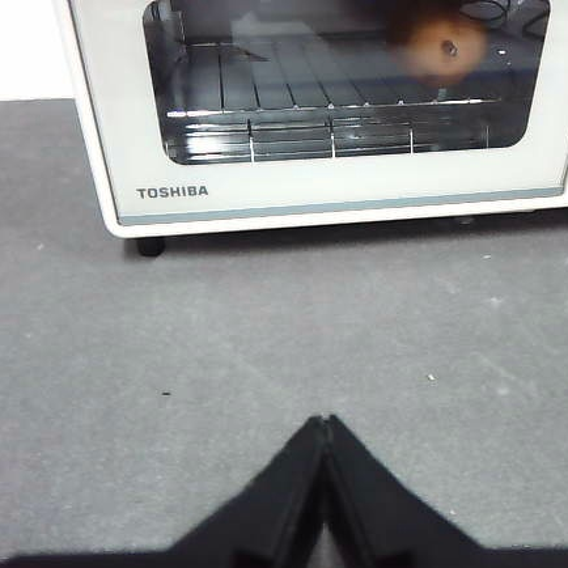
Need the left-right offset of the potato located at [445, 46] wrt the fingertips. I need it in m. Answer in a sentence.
Compared with the fingertips, the potato located at [445, 46] sits off to the side by 0.068 m to the right.

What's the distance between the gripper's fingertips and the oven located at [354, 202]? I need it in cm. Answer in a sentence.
The gap between the jaw tips and the oven located at [354, 202] is about 27.8 cm.

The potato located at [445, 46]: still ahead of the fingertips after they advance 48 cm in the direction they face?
No

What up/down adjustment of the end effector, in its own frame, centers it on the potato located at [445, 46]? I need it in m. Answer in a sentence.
The up/down offset of the potato located at [445, 46] from the tool axis, in the gripper's own frame, is 0.095 m up.

